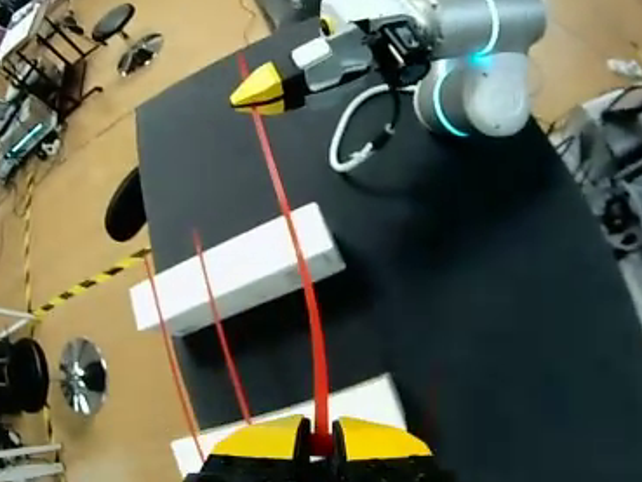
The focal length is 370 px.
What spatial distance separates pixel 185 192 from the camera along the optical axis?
0.620 m

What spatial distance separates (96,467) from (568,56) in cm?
315.3

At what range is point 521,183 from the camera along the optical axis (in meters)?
0.503

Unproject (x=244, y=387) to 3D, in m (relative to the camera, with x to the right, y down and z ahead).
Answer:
(-0.112, 0.210, 0.496)

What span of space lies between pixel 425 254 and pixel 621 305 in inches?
12.90

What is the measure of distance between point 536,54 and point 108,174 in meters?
2.343

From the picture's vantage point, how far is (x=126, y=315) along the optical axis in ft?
4.785

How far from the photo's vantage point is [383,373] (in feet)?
1.528

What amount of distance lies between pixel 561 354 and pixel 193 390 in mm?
543

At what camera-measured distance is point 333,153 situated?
56.8 centimetres

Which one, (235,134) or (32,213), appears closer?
(235,134)

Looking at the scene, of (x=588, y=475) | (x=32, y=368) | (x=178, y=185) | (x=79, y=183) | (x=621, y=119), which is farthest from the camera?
(x=79, y=183)

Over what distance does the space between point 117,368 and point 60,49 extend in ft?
9.366

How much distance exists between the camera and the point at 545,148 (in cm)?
51.1

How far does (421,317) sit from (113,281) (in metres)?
1.525

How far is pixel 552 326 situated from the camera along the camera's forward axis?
1.423ft

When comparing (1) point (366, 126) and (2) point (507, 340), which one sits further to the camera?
(1) point (366, 126)

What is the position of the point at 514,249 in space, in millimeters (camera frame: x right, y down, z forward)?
(276, 10, 478)

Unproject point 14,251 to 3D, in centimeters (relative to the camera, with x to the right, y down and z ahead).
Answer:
(-200.9, 3.6, 180.1)

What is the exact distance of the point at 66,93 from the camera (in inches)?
82.74

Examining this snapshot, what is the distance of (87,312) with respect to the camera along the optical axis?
1516mm

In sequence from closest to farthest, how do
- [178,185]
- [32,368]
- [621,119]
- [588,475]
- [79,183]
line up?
[588,475] < [178,185] < [621,119] < [32,368] < [79,183]

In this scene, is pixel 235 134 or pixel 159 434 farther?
pixel 159 434
